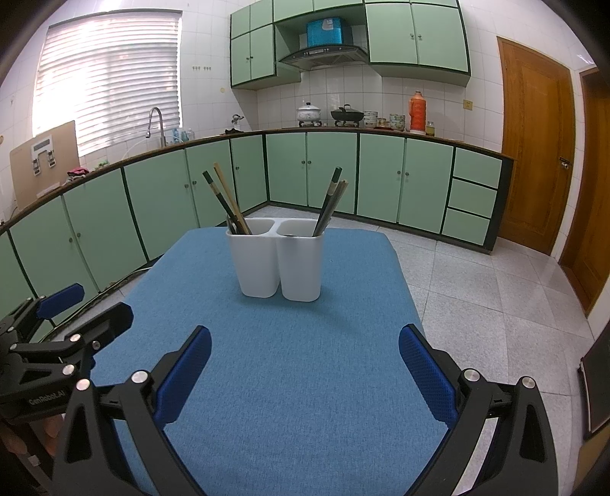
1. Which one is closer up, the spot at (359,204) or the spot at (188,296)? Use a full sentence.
Checking the spot at (359,204) against the spot at (188,296), the one with less depth is the spot at (188,296).
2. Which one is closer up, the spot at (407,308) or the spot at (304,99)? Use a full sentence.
Checking the spot at (407,308) against the spot at (304,99), the one with less depth is the spot at (407,308).
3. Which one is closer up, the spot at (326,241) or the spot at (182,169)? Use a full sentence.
Checking the spot at (326,241) against the spot at (182,169), the one with less depth is the spot at (326,241).
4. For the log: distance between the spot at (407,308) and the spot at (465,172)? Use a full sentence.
distance from the spot at (407,308) to the spot at (465,172) is roughly 149 centimeters
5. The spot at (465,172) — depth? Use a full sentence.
The picture puts the spot at (465,172) at a depth of 128 centimeters.
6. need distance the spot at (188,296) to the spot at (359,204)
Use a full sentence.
The segment joining the spot at (188,296) and the spot at (359,204) has a length of 170 centimeters.
